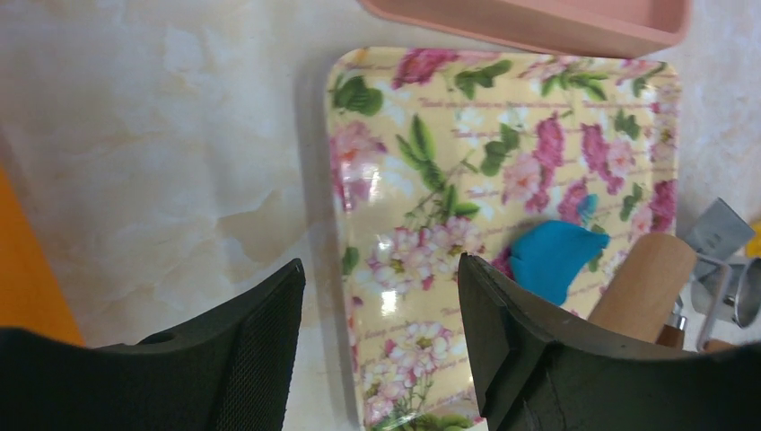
A card covers exactly one half of the image, right or left. Which half must it be if the wooden rolling pin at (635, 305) is showing?

left

Suppose someone pokes the wooden rolling pin so it slides right in the picture; does it go toward the centre or away from the centre of the frame?

away from the centre

